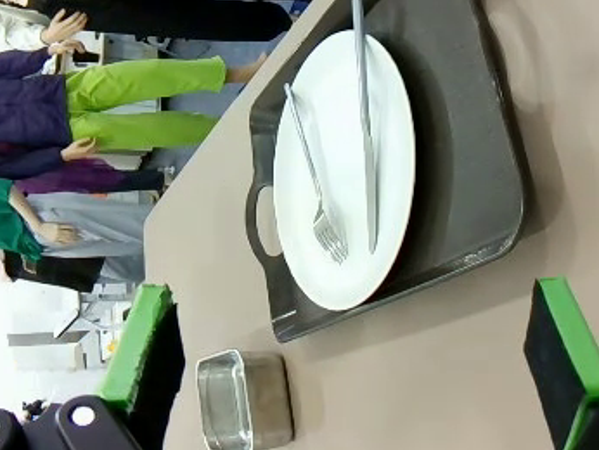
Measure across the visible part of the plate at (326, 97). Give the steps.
Actual size ~ 25.8 cm
Edges: (344, 32), (344, 308)
Apparent size = 308 - 32 = 276 px
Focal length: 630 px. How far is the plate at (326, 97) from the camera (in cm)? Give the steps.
Depth = focal length * actual size / apparent size = 630 * 25.8 / 276 = 58.9 cm
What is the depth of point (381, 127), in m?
0.530
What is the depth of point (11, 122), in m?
2.401
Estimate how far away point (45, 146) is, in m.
2.509
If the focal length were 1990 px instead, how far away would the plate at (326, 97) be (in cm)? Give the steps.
Depth = focal length * actual size / apparent size = 1990 * 25.8 / 276 = 186.0 cm
